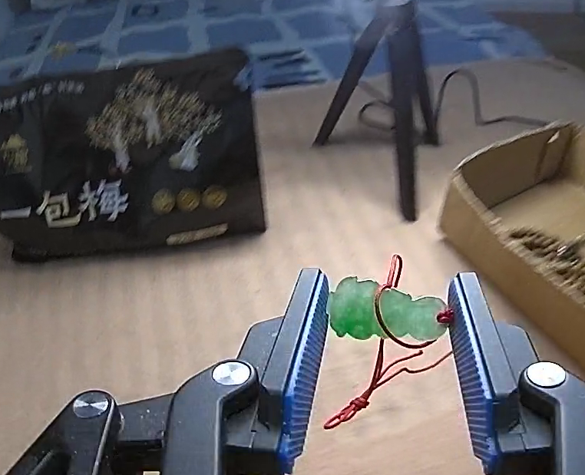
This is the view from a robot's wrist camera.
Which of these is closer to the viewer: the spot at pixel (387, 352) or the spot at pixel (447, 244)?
the spot at pixel (387, 352)
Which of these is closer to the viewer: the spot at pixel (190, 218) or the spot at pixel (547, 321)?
the spot at pixel (547, 321)
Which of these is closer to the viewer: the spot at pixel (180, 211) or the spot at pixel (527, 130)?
the spot at pixel (180, 211)
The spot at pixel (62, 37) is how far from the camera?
75.1cm
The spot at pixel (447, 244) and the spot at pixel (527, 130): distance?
21.5cm
